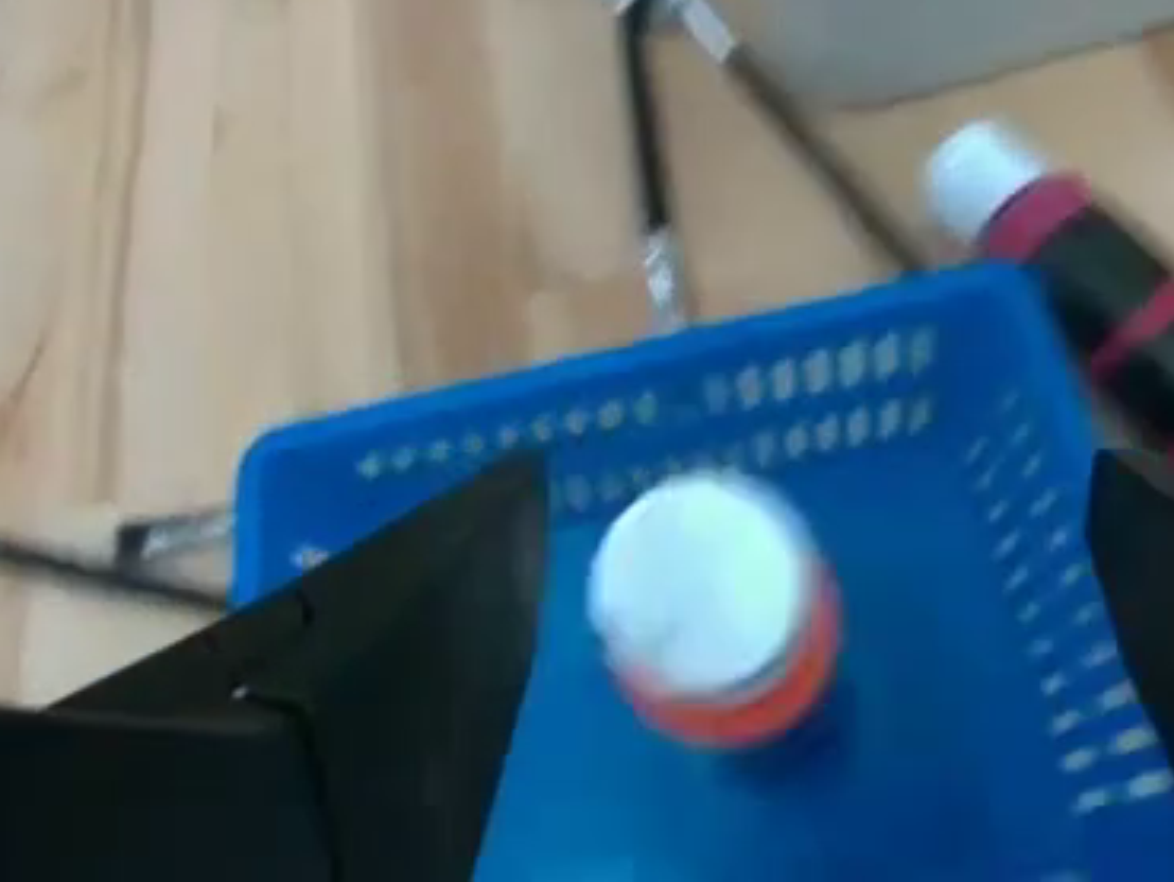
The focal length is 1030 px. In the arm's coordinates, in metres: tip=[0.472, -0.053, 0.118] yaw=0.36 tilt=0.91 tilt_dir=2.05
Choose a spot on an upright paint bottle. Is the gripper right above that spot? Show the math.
Upright paint bottle: pixel (707, 612)
Going straight down, the gripper lands at: (882, 718)
Gap right in the image ≈ -0.018 m
Gap up in the image ≈ -0.005 m, ignoring height (the point only appears above the landing spot because of the viewpoint)
Image right, in the arm's axes = (cos(yaw), sin(yaw)) = (cos(0.36), sin(0.36)) = (0.936, 0.352)
Image up, in the arm's axes = (-sin(yaw), cos(yaw)) = (-0.352, 0.936)
Move = gap right × image right + gap up × image up = -0.018 × (0.936, 0.352) + (-0.005) × (-0.352, 0.936) = (-0.015, -0.011) m
Goal = tip + move = (0.472, -0.053) + (-0.015, -0.011) = (0.457, -0.064) m
Distance to move = √((-0.015)² + (-0.011)²) = 0.019 m
Lined up (within 0.02 m)? 0.019 < 0.02, so yes
